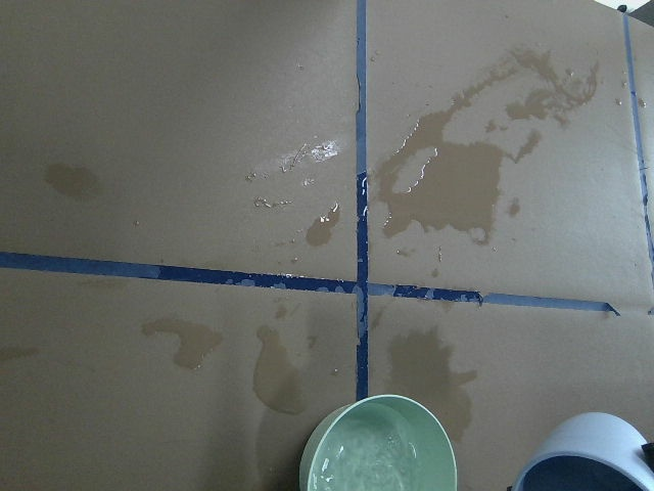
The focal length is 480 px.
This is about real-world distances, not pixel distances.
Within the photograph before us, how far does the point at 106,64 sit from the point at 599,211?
0.516m

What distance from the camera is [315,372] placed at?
0.368 m

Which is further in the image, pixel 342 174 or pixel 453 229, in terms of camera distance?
pixel 453 229

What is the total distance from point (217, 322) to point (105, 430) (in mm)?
97

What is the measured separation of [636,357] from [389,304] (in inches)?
12.53

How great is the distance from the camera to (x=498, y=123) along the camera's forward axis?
497mm

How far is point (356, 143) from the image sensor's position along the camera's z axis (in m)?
0.420

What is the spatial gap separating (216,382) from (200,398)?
0.048 ft

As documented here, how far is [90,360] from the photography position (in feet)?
1.007

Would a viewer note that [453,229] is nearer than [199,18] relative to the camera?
No

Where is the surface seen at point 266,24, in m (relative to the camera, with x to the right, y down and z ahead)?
(-0.052, -0.190, 0.403)

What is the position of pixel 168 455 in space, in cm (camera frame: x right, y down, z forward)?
(-10.6, 13.8, 31.6)

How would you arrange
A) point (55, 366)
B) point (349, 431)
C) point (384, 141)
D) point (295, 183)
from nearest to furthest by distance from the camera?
point (55, 366), point (349, 431), point (295, 183), point (384, 141)

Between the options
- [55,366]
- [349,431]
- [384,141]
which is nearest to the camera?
[55,366]

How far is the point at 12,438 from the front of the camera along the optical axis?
28.3 centimetres

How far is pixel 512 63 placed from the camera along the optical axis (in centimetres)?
52.1

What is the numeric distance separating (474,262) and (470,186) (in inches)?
2.95

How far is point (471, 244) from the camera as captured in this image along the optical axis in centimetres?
45.3

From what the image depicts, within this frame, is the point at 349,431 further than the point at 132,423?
Yes

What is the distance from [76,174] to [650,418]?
0.605 metres

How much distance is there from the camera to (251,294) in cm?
35.8

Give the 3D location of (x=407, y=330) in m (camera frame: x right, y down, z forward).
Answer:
(0.068, 0.071, 0.408)

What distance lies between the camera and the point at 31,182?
311 millimetres
